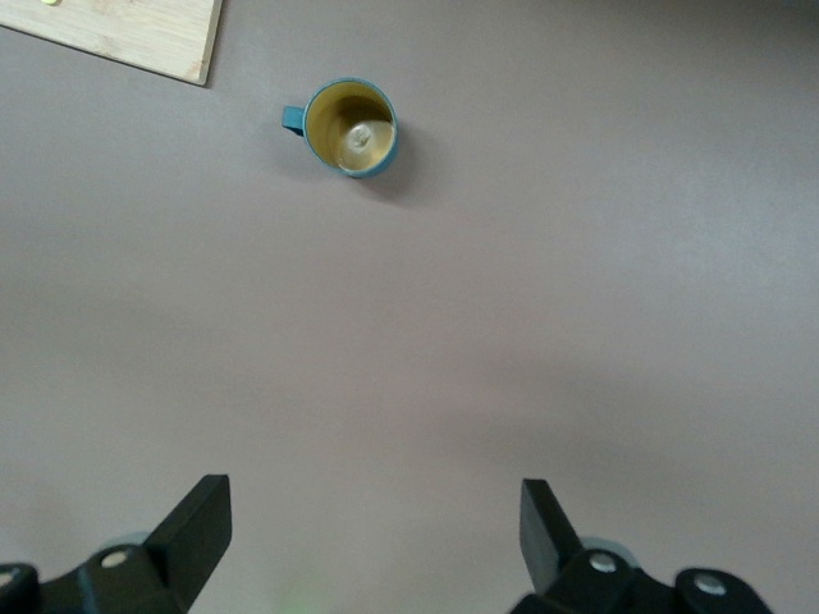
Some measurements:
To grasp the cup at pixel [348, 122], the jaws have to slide left.
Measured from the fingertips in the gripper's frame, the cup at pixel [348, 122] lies 5 cm to the left, 21 cm up and 38 cm forward.
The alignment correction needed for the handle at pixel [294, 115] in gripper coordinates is 9 cm to the left and 20 cm up.
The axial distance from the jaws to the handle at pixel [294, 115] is 31 cm.
